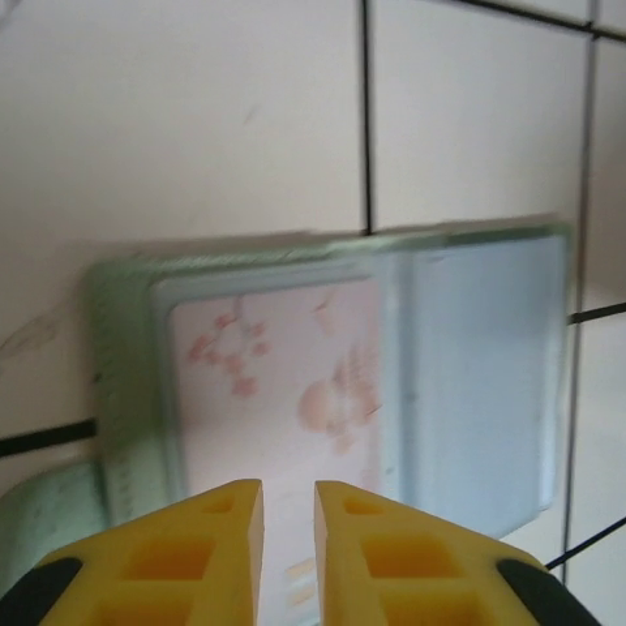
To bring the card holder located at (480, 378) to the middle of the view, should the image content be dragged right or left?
Left.
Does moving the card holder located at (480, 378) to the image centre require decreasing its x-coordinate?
Yes.
